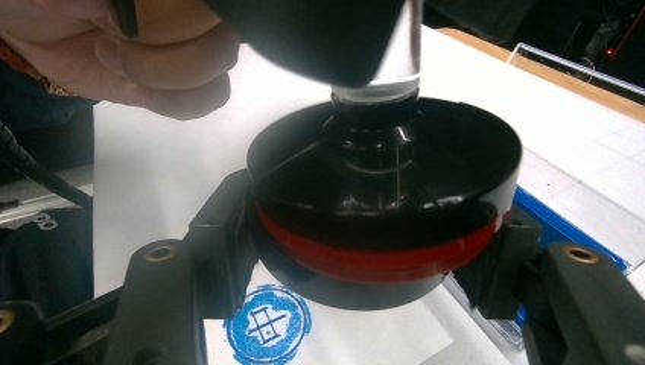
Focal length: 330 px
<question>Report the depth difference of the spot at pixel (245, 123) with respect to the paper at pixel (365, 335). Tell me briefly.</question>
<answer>Looks like 0.143 metres.</answer>
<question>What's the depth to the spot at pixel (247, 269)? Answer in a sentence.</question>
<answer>Its depth is about 0.082 metres.</answer>
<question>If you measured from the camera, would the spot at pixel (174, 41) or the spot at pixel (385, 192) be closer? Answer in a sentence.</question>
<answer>The spot at pixel (385, 192) is nearer the lens.</answer>
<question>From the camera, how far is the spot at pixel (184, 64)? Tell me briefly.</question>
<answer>Roughly 0.115 metres.</answer>
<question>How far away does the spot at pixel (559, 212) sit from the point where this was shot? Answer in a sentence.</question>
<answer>I'd estimate 0.236 metres.</answer>
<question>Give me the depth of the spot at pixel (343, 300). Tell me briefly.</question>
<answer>About 0.074 metres from the camera.</answer>
